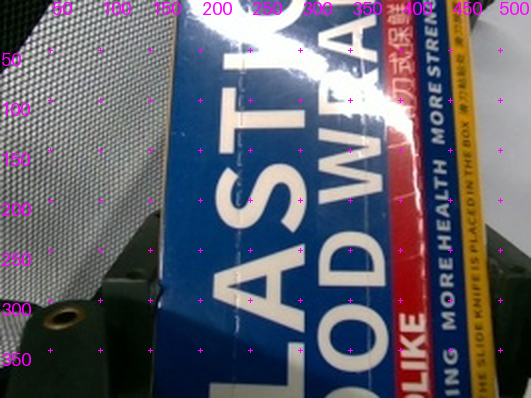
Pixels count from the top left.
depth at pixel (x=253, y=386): 6.8 cm
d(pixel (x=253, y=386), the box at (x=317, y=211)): 3.0 cm
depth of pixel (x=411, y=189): 7.2 cm
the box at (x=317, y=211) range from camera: 7.3 cm
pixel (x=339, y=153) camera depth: 7.5 cm
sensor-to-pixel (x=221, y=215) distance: 7.5 cm
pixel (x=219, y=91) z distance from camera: 7.9 cm
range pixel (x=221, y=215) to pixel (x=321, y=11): 4.2 cm
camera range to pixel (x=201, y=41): 8.2 cm
